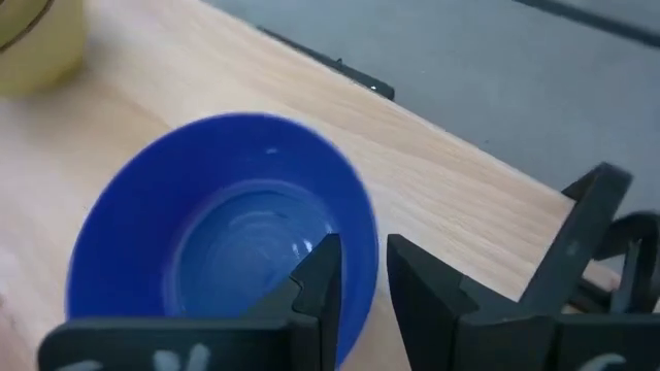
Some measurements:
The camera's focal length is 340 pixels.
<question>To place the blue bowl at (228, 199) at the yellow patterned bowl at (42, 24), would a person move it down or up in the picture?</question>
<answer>up</answer>
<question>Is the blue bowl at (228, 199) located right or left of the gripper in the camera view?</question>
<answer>left</answer>
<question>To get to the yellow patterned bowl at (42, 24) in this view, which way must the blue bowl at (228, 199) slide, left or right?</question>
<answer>left</answer>
